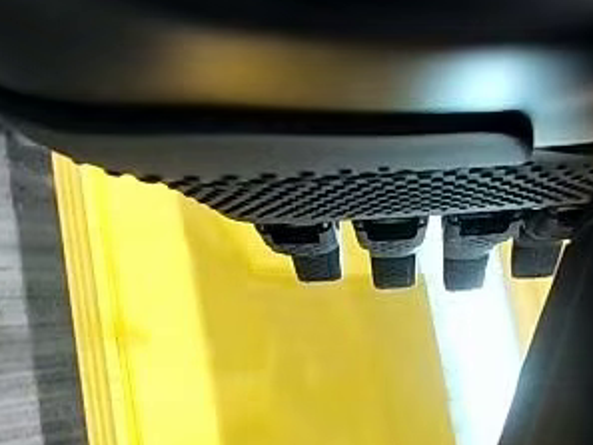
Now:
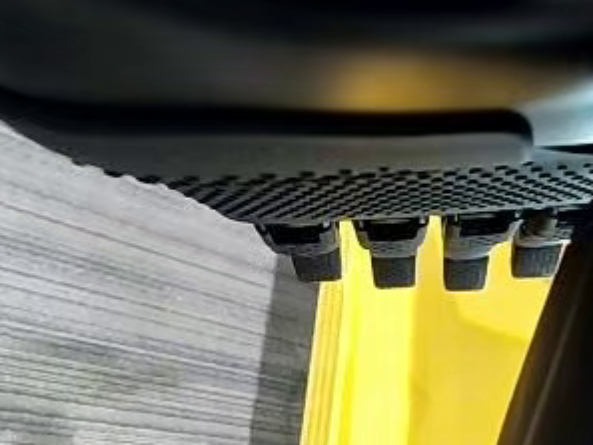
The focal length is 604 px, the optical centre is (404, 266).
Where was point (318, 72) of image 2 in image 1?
on the gripper
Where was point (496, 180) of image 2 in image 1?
on the gripper
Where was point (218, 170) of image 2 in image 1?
on the gripper
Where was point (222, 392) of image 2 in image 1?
out of view
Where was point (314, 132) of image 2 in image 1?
on the gripper
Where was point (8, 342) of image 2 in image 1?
out of view
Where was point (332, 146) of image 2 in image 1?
on the gripper
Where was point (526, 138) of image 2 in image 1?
on the gripper
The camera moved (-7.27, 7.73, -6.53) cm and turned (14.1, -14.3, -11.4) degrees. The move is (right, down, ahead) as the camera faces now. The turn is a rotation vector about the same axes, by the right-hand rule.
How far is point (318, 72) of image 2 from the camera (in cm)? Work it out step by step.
Match in image 1: it moves with the camera, so can't triangulate
Depth by eye ≈ 5.7 cm
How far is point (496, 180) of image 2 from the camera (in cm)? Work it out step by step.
Match in image 1: it moves with the camera, so can't triangulate
Depth by eye ≈ 8.2 cm
